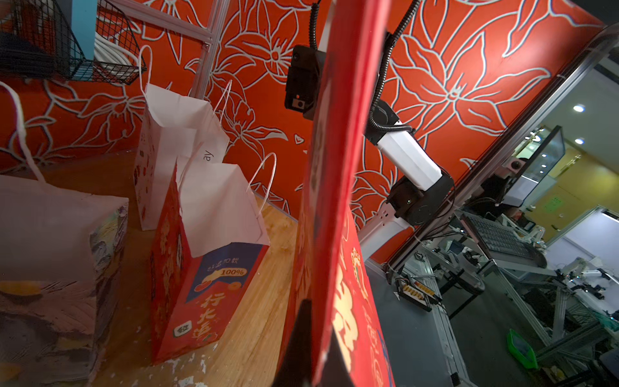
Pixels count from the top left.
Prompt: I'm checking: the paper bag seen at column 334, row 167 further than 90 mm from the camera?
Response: nope

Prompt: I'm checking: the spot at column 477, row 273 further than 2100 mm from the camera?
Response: nope

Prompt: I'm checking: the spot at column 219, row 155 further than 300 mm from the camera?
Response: yep

